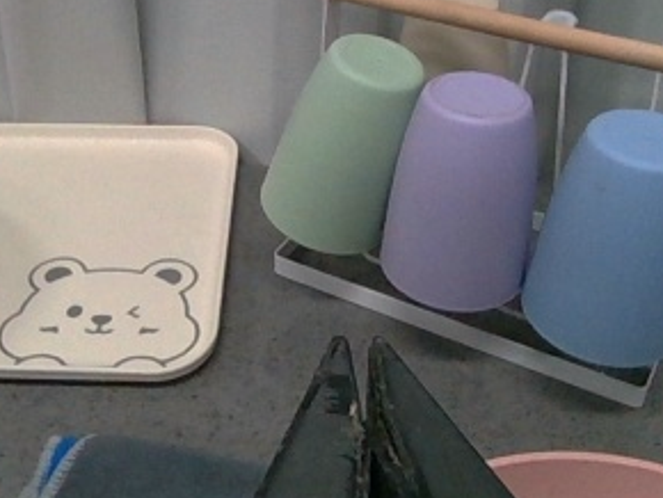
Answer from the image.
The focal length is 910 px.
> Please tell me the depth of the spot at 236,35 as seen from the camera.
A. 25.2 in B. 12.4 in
A
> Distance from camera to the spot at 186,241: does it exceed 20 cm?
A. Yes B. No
A
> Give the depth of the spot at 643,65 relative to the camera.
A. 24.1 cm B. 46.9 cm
B
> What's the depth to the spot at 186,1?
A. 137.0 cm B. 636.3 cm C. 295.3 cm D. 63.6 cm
D
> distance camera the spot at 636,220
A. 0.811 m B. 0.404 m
B
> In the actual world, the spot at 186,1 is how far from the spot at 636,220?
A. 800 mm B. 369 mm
B
